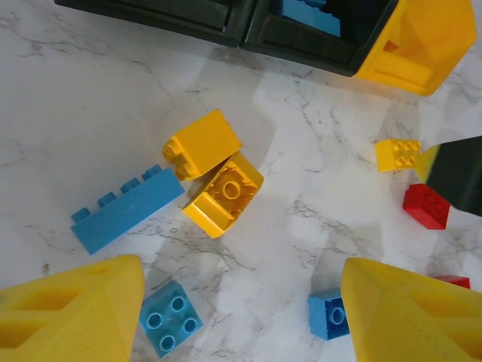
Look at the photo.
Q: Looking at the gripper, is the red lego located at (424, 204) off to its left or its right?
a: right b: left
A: a
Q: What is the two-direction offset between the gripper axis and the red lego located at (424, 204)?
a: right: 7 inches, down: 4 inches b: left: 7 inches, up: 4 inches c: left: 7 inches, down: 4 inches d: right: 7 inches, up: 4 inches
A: a
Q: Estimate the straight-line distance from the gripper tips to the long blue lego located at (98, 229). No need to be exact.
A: 4 inches
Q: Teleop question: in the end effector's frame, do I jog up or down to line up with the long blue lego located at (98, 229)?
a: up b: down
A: b
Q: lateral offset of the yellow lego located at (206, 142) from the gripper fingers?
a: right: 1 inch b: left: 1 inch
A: b
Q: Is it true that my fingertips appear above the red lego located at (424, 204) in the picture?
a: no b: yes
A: a
